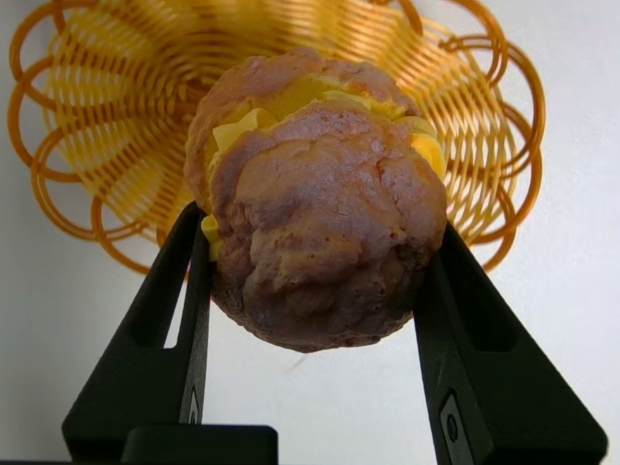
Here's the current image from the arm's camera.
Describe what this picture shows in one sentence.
A black two-fingered gripper holds a brown bun with a yellow filling over a pale surface, with a yellow-orange woven basket behind it.
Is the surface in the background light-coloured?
Yes, the background surface is a pale white or grey.
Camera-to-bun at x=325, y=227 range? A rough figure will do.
9 cm
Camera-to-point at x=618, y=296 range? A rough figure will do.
26 cm
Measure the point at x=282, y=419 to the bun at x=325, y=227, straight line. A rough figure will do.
19 cm
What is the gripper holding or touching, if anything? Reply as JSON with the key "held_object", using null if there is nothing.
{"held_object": "brown bun with yellow filling"}
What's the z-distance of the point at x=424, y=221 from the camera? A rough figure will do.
10 cm
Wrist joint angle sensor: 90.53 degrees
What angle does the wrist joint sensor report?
90.53 degrees
